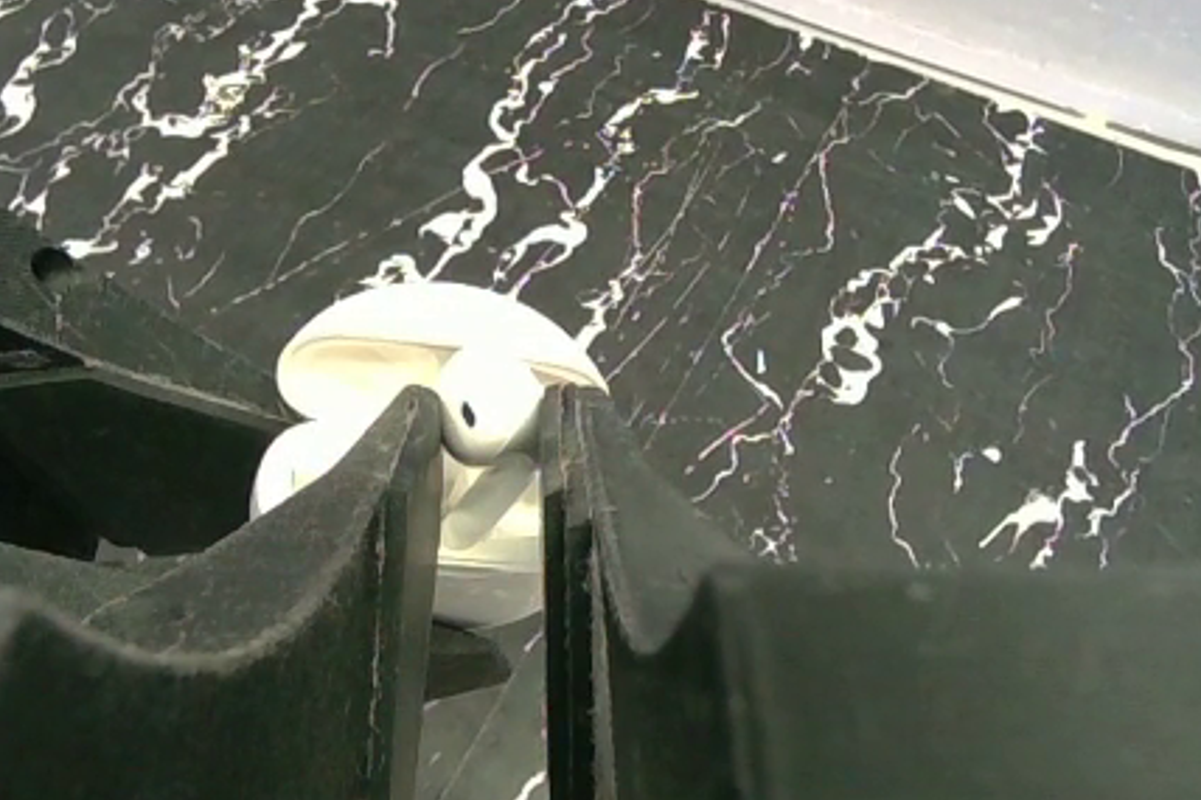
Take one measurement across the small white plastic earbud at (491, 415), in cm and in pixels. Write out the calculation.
True size ≈ 1.5 cm
Opposite edges: (491, 352), (491, 461)
Size in pixels = 461 - 352 = 109 px
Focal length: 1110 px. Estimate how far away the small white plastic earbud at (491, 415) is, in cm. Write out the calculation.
Distance from the camera = focal length × true size / size in pixels = 1110 × 1.5 / 109 = 15.3 cm
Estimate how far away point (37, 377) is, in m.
0.156
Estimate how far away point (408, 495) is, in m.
0.101
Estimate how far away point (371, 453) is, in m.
0.113
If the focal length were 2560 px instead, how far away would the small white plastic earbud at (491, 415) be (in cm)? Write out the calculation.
Distance from the camera = focal length × true size / size in pixels = 2560 × 1.5 / 109 = 35.2 cm
